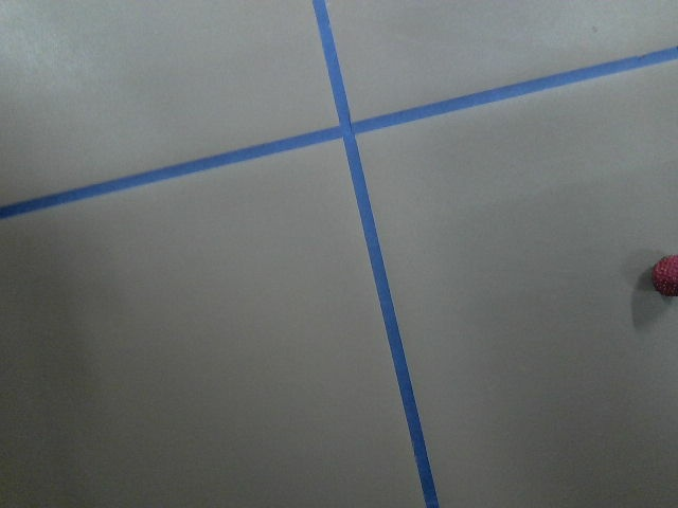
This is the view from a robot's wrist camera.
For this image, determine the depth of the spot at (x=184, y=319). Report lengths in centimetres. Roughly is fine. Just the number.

40

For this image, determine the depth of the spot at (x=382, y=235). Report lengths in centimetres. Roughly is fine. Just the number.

39

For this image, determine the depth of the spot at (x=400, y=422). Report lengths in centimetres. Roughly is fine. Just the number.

39

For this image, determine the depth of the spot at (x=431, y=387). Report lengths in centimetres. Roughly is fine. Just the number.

39

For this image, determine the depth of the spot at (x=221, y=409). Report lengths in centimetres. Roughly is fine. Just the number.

40

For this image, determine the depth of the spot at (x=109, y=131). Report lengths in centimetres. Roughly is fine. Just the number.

40

